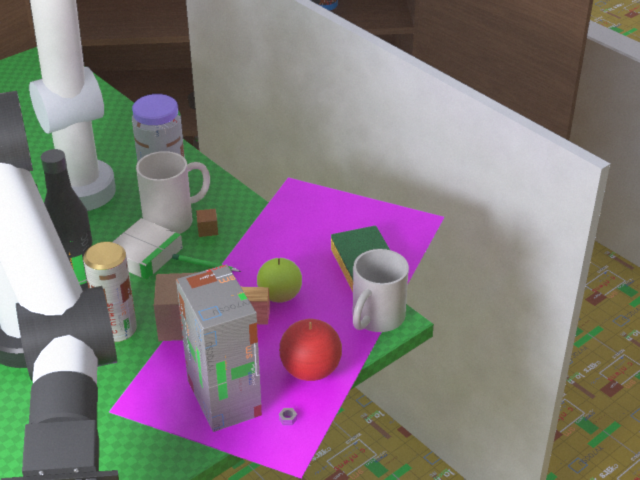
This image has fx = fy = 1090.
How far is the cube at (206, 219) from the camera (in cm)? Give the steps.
True size ~ 3.7 cm
Edges: (206, 210), (208, 235)
Apparent size = sqrt((208 - 206)**2 + (235 - 210)**2) = 25 px
Depth = focal length * true size / apparent size = 1090 * 3.7 / 25 = 161.3 cm
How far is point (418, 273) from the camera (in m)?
2.003
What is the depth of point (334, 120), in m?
2.005
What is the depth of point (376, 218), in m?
1.631
